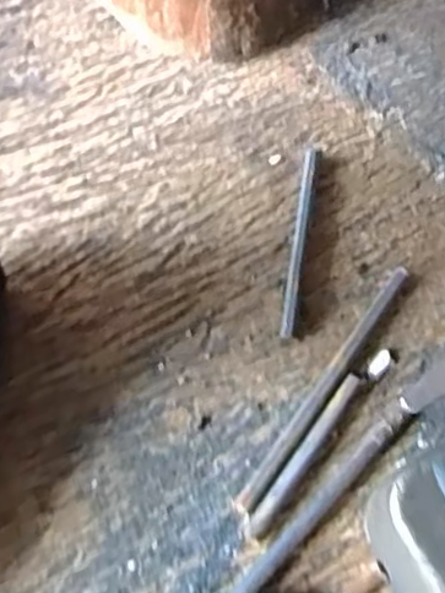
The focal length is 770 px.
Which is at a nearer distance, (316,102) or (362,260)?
(362,260)

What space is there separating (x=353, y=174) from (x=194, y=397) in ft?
0.682

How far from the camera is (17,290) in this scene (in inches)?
21.33

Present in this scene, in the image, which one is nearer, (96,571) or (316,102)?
(96,571)

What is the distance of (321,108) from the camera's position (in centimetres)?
59.7

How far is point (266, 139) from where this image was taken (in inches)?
23.16

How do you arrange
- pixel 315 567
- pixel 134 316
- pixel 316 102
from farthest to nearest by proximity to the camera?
pixel 316 102 → pixel 134 316 → pixel 315 567

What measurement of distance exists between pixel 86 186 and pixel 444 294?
0.273 metres

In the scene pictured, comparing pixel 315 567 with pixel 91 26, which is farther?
pixel 91 26

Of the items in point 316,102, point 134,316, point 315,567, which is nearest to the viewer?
point 315,567

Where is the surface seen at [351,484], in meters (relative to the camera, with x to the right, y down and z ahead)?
(0.082, 0.118, 0.486)

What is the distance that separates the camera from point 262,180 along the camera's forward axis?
57.5 centimetres

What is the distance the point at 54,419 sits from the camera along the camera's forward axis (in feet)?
1.658

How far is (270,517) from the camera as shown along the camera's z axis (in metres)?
0.473

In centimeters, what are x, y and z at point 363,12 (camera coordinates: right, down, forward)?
(12.0, -24.3, 63.5)

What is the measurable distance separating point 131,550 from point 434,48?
17.63 inches

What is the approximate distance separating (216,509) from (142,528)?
0.147 feet

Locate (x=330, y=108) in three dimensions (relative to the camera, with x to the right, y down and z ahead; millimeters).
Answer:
(86, -150, 597)

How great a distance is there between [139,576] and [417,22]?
0.477m

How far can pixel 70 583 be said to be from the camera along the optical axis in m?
0.469

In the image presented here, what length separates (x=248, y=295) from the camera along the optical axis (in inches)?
21.16

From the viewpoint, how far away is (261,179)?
575 mm

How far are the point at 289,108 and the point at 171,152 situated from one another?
0.101m
